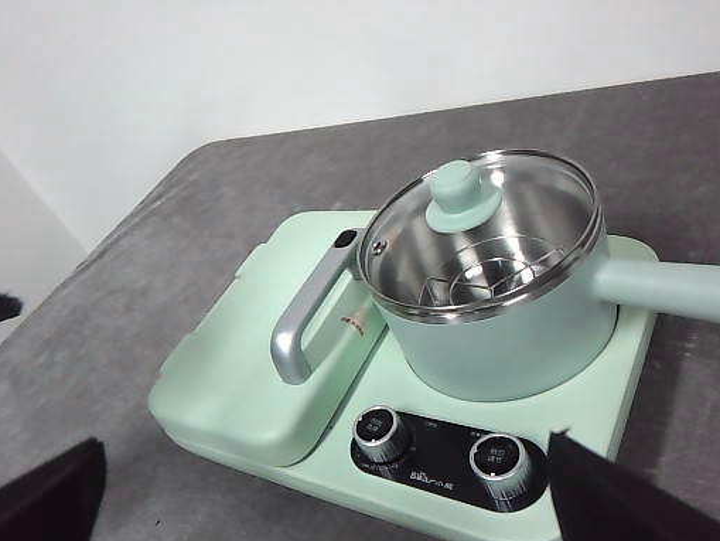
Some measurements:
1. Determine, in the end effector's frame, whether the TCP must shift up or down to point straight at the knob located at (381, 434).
down
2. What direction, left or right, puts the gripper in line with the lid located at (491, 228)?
right
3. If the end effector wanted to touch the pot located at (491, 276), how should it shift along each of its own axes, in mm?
right 116 mm, down 71 mm, forward 317 mm
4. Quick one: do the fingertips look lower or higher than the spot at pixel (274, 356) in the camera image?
lower
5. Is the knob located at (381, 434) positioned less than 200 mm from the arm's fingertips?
no
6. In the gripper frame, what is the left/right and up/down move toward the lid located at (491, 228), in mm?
right 113 mm, down 38 mm
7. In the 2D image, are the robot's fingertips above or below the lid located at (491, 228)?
below
